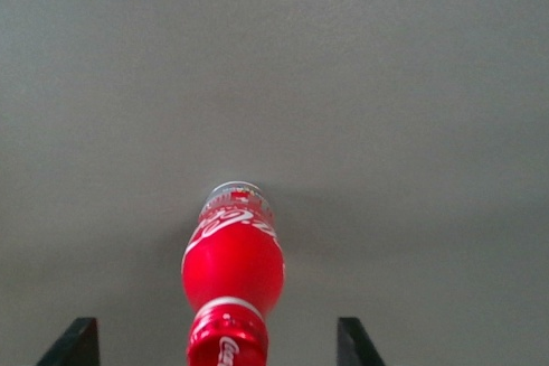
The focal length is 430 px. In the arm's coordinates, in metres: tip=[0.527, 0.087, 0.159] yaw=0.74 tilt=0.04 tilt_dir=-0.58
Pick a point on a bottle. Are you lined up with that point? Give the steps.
Bottle: at (233, 274)
Where the gripper would land: (212, 327)
Error right in the picture: about 0.007 m
Error up in the picture: about 0.010 m
Picture right, in the arm's axes = (cos(yaw), sin(yaw)) = (cos(0.74), sin(0.74)) = (0.738, 0.674)
Picture up, in the arm's axes = (-sin(yaw), cos(yaw)) = (-0.674, 0.738)
Move = error right * picture right + error up * picture up = 0.007 * (0.738, 0.674) + 0.010 * (-0.674, 0.738) = (-0.002, 0.012) m
New position = tip + move = (0.527, 0.087) + (-0.002, 0.012) = (0.525, 0.099) m
Distance to move = sqrt((-0.002)^2 + 0.012^2) = 0.012 m
Lined up (within 0.02 m)? 0.012 < 0.02, so yes
